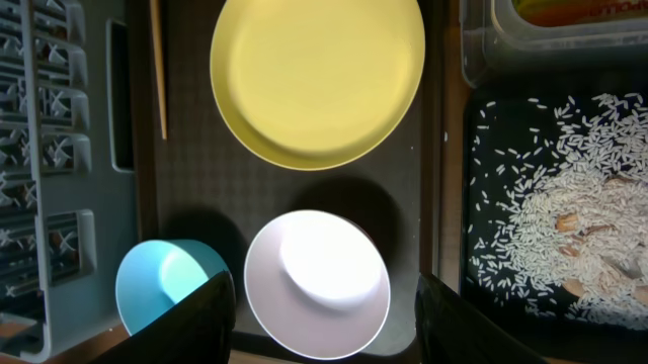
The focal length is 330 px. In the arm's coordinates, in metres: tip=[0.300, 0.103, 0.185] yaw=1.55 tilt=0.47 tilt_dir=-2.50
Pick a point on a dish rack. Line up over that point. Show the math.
Dish rack: at (68, 237)
Where the gripper would land: (390, 209)
Gap right in the picture ≈ -0.275 m
Gap up in the picture ≈ -0.029 m
Picture right, in the arm's axes = (cos(yaw), sin(yaw)) = (cos(1.55), sin(1.55)) = (0.021, 1.000)
Picture up, in the arm's axes = (-sin(yaw), cos(yaw)) = (-1.000, 0.021)
Move = gap right × picture right + gap up × picture up = -0.275 × (0.021, 1.000) + (-0.029) × (-1.000, 0.021) = (0.023, -0.276) m
Target = tip + move = (0.300, 0.103) + (0.023, -0.276) = (0.323, -0.173) m
Distance to move = √(0.023² + (-0.276)²) = 0.277 m
Lined up before moving (within 0.02 m)? 0.277 ≥ 0.02, so no
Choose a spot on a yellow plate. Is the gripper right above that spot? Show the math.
Yellow plate: at (316, 60)
Where the gripper would land: (390, 209)
Gap right in the picture ≈ -0.064 m
Gap up in the picture ≈ 0.128 m
Picture right, in the arm's axes = (cos(yaw), sin(yaw)) = (cos(1.55), sin(1.55)) = (0.021, 1.000)
Picture up, in the arm's axes = (-sin(yaw), cos(yaw)) = (-1.000, 0.021)
Move = gap right × picture right + gap up × picture up = -0.064 × (0.021, 1.000) + 0.128 × (-1.000, 0.021) = (-0.129, -0.061) m
Target = tip + move = (0.300, 0.103) + (-0.129, -0.061) = (0.171, 0.042) m
Distance to move = √((-0.129)² + (-0.061)²) = 0.143 m
Lined up (within 0.02 m)? 0.143 ≥ 0.02, so no
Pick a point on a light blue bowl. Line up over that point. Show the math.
Light blue bowl: at (167, 267)
Where the gripper would land: (390, 209)
Gap right in the picture ≈ -0.232 m
Gap up in the picture ≈ -0.075 m
Picture right, in the arm's axes = (cos(yaw), sin(yaw)) = (cos(1.55), sin(1.55)) = (0.021, 1.000)
Picture up, in the arm's axes = (-sin(yaw), cos(yaw)) = (-1.000, 0.021)
Move = gap right × picture right + gap up × picture up = -0.232 × (0.021, 1.000) + (-0.075) × (-1.000, 0.021) = (0.070, -0.234) m
Target = tip + move = (0.300, 0.103) + (0.070, -0.234) = (0.370, -0.131) m
Distance to move = √(0.070² + (-0.234)²) = 0.244 m
Lined up before moving (within 0.02 m)? 0.244 ≥ 0.02, so no
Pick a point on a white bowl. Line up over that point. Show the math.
White bowl: at (316, 271)
Where the gripper would land: (390, 209)
Gap right in the picture ≈ -0.065 m
Gap up in the picture ≈ -0.060 m
Picture right, in the arm's axes = (cos(yaw), sin(yaw)) = (cos(1.55), sin(1.55)) = (0.021, 1.000)
Picture up, in the arm's axes = (-sin(yaw), cos(yaw)) = (-1.000, 0.021)
Move = gap right × picture right + gap up × picture up = -0.065 × (0.021, 1.000) + (-0.060) × (-1.000, 0.021) = (0.059, -0.066) m
Target = tip + move = (0.300, 0.103) + (0.059, -0.066) = (0.359, 0.037) m
Distance to move = √(0.059² + (-0.066)²) = 0.089 m
Lined up before moving (within 0.02 m)? 0.089 ≥ 0.02, so no
